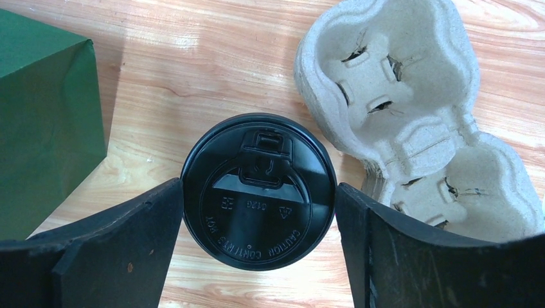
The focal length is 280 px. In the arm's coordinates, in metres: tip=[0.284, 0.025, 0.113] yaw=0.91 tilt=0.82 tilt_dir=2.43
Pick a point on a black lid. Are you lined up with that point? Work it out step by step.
Black lid: at (259, 181)
Where the gripper would land if lowered vertically: (258, 185)
Gap right in the image ≈ 0.001 m
Gap up in the image ≈ 0.004 m
Image right, in the arm's axes = (cos(yaw), sin(yaw)) = (cos(0.91), sin(0.91)) = (0.614, 0.790)
Image up, in the arm's axes = (-sin(yaw), cos(yaw)) = (-0.790, 0.614)
Move = gap right × image right + gap up × image up = 0.001 × (0.614, 0.790) + 0.004 × (-0.790, 0.614) = (-0.003, 0.003) m
Target = tip + move = (0.284, 0.025) + (-0.003, 0.003) = (0.281, 0.028) m
Distance to move = √((-0.003)² + 0.003²) = 0.004 m
Lined up (within 0.02 m)? 0.004 < 0.02, so yes
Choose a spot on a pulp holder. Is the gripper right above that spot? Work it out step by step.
Pulp holder: at (389, 78)
Where the gripper would land if lowered vertically: (258, 185)
Gap right in the image ≈ 0.102 m
Gap up in the image ≈ 0.071 m
Image right, in the arm's axes = (cos(yaw), sin(yaw)) = (cos(0.91), sin(0.91)) = (0.614, 0.790)
Image up, in the arm's axes = (-sin(yaw), cos(yaw)) = (-0.790, 0.614)
Move = gap right × image right + gap up × image up = 0.102 × (0.614, 0.790) + 0.071 × (-0.790, 0.614) = (0.007, 0.124) m
Target = tip + move = (0.284, 0.025) + (0.007, 0.124) = (0.291, 0.149) m
Distance to move = √(0.007² + 0.124²) = 0.124 m
Lined up (within 0.02 m)? 0.124 ≥ 0.02, so no
